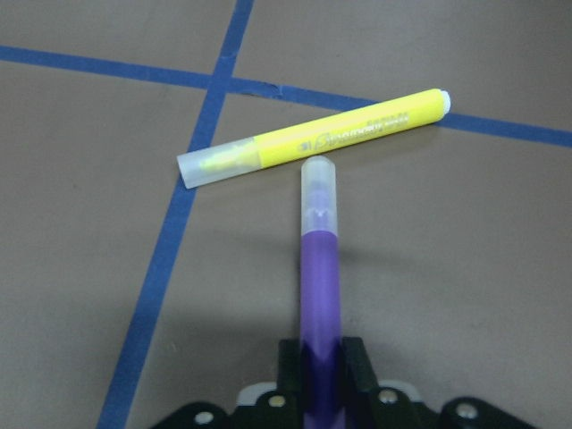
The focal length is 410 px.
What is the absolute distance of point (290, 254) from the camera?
0.590ft

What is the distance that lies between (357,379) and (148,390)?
81mm

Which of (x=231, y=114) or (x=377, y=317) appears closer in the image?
(x=377, y=317)

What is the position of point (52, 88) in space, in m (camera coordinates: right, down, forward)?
(-0.123, -0.064, 0.213)

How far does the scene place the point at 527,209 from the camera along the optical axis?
0.193 metres

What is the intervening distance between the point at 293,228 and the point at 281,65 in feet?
0.313

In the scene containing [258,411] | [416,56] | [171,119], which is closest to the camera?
[258,411]

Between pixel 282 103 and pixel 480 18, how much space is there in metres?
0.134

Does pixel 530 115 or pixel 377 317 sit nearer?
pixel 377 317

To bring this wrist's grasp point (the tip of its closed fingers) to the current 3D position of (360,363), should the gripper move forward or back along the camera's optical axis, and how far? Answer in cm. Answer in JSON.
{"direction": "back", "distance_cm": 2.4}

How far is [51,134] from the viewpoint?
201 millimetres

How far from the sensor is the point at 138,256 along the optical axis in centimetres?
17.7

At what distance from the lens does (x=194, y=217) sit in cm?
18.6

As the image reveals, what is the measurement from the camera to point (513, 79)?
0.226 meters

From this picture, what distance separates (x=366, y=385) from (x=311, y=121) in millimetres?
122

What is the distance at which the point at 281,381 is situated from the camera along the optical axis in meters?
0.126

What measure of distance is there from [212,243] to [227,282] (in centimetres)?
1.9

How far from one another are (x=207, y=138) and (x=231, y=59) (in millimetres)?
52

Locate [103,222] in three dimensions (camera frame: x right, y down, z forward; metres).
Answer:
(-0.083, 0.004, 0.183)

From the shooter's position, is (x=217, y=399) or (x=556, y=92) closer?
(x=217, y=399)

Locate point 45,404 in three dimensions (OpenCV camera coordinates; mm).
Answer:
(-91, 71, 153)

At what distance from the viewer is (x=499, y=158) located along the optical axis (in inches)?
8.03

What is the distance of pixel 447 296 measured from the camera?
17.4cm

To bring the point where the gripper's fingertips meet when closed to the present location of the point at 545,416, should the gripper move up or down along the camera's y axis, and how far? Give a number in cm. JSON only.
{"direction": "down", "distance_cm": 1.9}

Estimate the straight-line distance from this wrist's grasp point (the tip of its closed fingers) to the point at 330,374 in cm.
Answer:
1.8

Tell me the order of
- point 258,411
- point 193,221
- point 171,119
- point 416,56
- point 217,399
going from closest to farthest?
point 258,411 → point 217,399 → point 193,221 → point 171,119 → point 416,56

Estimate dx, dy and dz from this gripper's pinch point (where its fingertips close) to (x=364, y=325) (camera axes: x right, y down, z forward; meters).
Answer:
(0.018, -0.013, 0.008)
